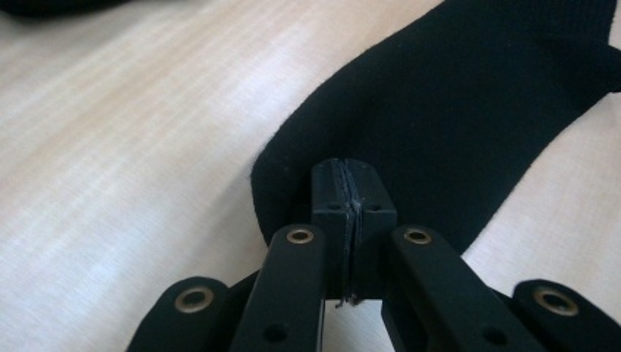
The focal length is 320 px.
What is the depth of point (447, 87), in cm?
12.4
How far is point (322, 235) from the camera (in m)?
0.072
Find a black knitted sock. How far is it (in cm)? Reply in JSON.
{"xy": [451, 103], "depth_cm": 12.0}
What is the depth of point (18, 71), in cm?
11.9
